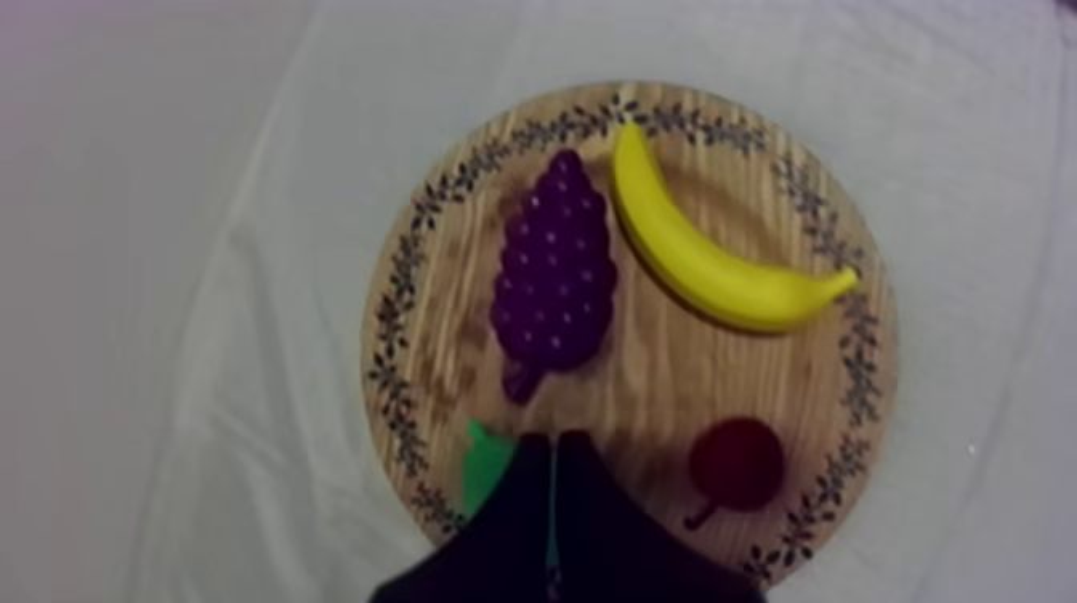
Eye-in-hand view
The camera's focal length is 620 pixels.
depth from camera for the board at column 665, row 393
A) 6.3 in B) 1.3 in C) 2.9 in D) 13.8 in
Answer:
D) 13.8 in
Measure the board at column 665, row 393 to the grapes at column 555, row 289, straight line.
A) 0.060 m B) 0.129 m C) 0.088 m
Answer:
C) 0.088 m
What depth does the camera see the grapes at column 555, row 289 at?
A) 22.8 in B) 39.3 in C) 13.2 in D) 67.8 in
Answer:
C) 13.2 in
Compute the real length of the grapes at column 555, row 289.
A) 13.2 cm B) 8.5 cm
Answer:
A) 13.2 cm
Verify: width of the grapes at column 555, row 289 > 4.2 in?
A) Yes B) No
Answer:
B) No
